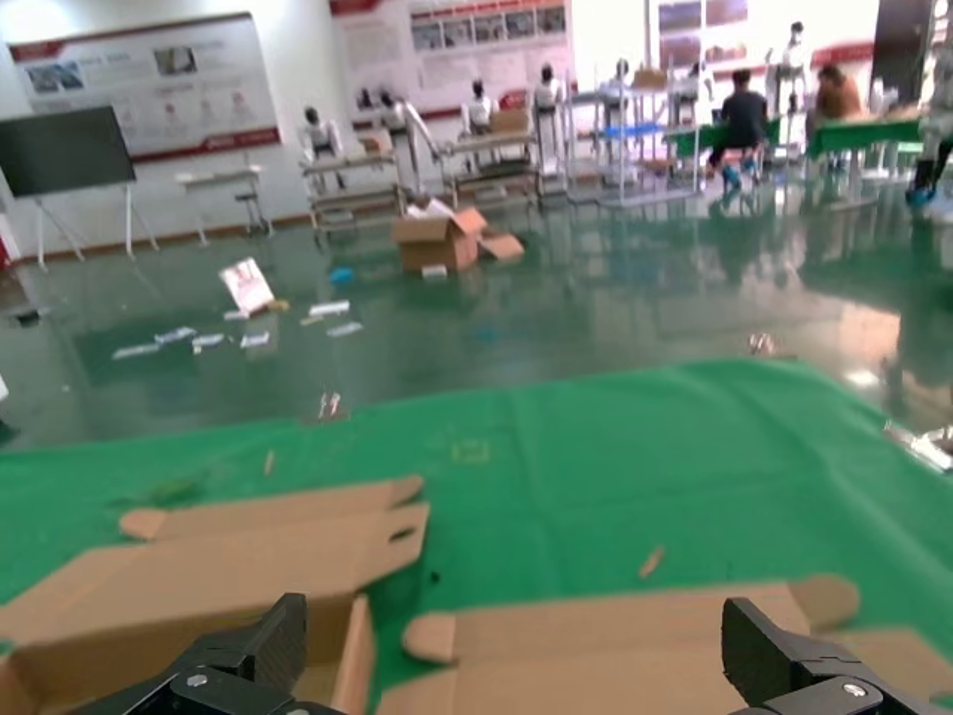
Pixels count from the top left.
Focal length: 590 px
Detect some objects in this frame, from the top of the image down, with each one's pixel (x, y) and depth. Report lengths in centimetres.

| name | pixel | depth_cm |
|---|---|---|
| white poster board | [429, 54] | 650.2 |
| humanoid robot | [786, 75] | 632.0 |
| white poster board | [188, 88] | 632.7 |
| humanoid robot | [548, 96] | 684.1 |
| humanoid robot | [615, 109] | 666.7 |
| humanoid robot | [477, 112] | 677.5 |
| humanoid robot | [404, 125] | 677.1 |
| blue plastic object | [635, 131] | 652.0 |
| humanoid robot | [319, 137] | 668.1 |
| black display screen | [57, 152] | 638.8 |
| open brown cardboard box | [450, 242] | 426.1 |
| blue plastic object | [338, 276] | 499.6 |
| white poster board | [250, 292] | 397.7 |
| cardboard box on floor | [112, 618] | 41.1 |
| open brown cardboard box | [657, 653] | 37.5 |

